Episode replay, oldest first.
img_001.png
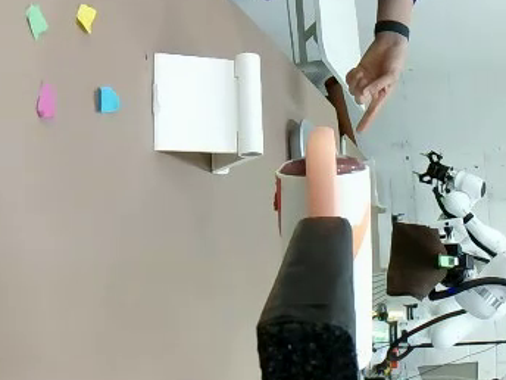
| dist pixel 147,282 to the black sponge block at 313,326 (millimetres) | 413 |
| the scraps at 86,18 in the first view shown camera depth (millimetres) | 427 |
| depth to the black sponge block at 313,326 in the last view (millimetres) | 89 |
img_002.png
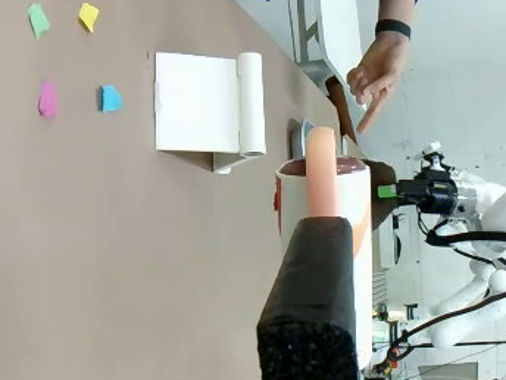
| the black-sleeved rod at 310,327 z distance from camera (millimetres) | 89 |
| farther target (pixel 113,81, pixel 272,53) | pixel 272,53 |
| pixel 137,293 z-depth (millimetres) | 464 |
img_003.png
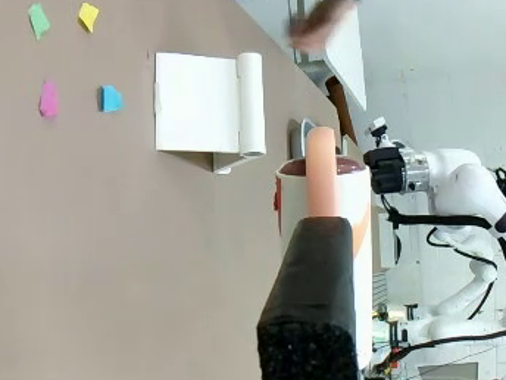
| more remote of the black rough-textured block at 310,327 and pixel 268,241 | pixel 268,241 |
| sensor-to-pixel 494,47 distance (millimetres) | 3563 |
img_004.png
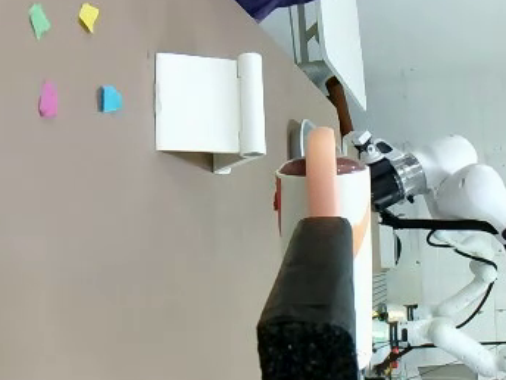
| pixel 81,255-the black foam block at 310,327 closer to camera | black foam block at 310,327 |
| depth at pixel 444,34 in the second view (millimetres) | 3589 |
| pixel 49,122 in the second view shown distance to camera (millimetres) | 379 |
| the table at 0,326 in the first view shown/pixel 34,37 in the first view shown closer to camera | table at 0,326 in the first view shown |
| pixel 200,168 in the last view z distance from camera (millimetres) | 611 |
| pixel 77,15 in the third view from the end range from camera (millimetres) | 417 |
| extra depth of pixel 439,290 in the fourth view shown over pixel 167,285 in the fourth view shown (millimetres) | 2918 |
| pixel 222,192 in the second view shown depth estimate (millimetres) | 663 |
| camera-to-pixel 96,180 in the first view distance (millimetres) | 429 |
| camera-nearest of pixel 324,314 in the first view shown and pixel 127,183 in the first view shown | pixel 324,314 in the first view shown |
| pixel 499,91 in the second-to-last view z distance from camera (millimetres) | 3826 |
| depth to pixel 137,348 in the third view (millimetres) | 454 |
